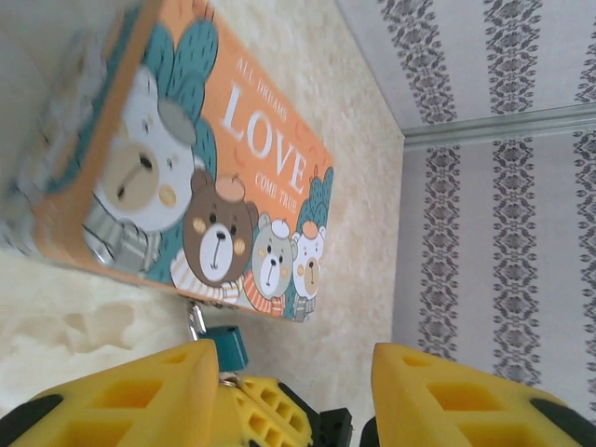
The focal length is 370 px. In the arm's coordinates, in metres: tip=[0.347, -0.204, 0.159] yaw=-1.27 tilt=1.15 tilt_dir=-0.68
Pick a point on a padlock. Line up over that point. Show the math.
Padlock: at (225, 347)
Where the gripper would land: (10, 313)
Offset right in the image ≈ 0.084 m
Offset up in the image ≈ -0.025 m
Image right, in the arm's axes = (cos(yaw), sin(yaw)) = (cos(-1.27), sin(-1.27)) = (0.296, -0.955)
Image up, in the arm's axes = (-sin(yaw), cos(yaw)) = (0.955, 0.296)
Move = offset right × image right + offset up × image up = 0.084 × (0.296, -0.955) + (-0.025) × (0.955, 0.296) = (0.001, -0.088) m
Target = tip + move = (0.347, -0.204) + (0.001, -0.088) = (0.348, -0.292) m
Distance to move = √(0.001² + (-0.088)²) = 0.088 m
Already lined up (within 0.02 m)? 0.088 ≥ 0.02, so no
